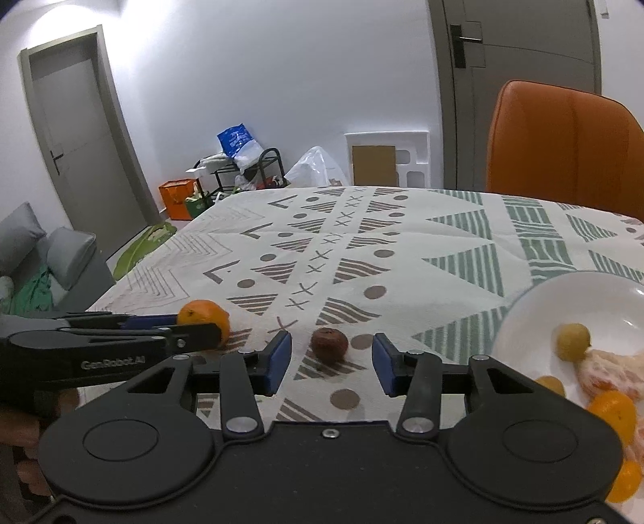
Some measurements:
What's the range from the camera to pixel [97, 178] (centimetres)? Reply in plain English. It's about 191.0 centimetres away.
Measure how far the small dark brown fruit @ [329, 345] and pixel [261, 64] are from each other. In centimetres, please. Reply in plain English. Just about 184.2 centimetres.
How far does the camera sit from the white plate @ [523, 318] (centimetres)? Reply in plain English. I'd say 16.0 centimetres.
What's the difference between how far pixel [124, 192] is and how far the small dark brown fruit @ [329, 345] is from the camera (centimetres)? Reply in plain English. Depth difference is 200.3 centimetres.
